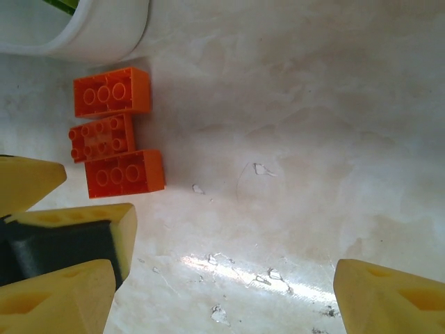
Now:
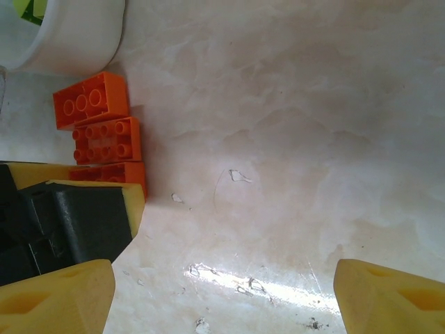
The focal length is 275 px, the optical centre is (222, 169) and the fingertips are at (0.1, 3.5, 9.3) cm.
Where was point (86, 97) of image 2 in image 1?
[109, 89]
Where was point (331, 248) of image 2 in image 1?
[351, 241]
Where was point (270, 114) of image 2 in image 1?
[298, 111]
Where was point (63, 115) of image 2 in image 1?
[83, 104]
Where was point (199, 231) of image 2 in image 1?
[220, 222]
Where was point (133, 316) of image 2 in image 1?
[146, 302]
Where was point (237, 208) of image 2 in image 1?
[259, 201]
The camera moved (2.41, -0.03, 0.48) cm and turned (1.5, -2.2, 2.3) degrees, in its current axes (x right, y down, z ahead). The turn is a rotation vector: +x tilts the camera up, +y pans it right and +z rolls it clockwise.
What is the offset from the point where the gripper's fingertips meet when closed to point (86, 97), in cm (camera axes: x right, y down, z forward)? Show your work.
Same point in image 1: (109, 89)
Lens distortion: small
Without the rotation = (109, 89) rotated by (-1.5, 2.2, -2.3) degrees = (119, 102)
Disparity in x = 119 − 86 = 33 px
Pixels from centre = 119 − 222 = -103 px
Depth = (focal length × move right − pixels from centre × move ahead) / disparity = (275 × 2.41 − (-103) × 0.48) / 33 = (662.75 − (-49.44)) / 33 = 712.19 / 33 = 21.6 cm
Right of the camera = (x − centre x) × depth / focal length = (86 − 222) × 21.6 / 275 = -10.7 cm
Down from the camera = (y − centre y) × depth / focal length = (97 − 169) × 21.6 / 275 = -5.7 cm
Offset = (right, down, depth) − fingertips = (-10.7, -5.7, 21.6) − (0.1, 3.5, 9.3) = (-10.8, -9.2, 12.3) cm
Between the fingers? no
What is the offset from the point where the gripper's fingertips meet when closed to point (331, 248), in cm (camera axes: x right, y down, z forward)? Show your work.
Same point in image 1: (351, 241)
Lens distortion: small
Without the rotation = (351, 241) rotated by (-1.5, 2.2, -2.3) degrees = (368, 245)
Disparity in x = 368 − 331 = 37 px
Pixels from centre = 368 − 222 = 146 px
Depth = (focal length × move right − pixels from centre × move ahead) / disparity = (275 × 2.41 − 146 × 0.48) / 37 = (662.75 − 70.08) / 37 = 592.67 / 37 = 16.0 cm
Right of the camera = (x − centre x) × depth / focal length = (331 − 222) × 16.0 / 275 = 6.3 cm
Down from the camera = (y − centre y) × depth / focal length = (248 − 169) × 16.0 / 275 = 4.6 cm
Offset = (right, down, depth) − fingertips = (6.3, 4.6, 16.0) − (0.1, 3.5, 9.3) = (6.2, 1.1, 6.7) cm
Between the fingers? no
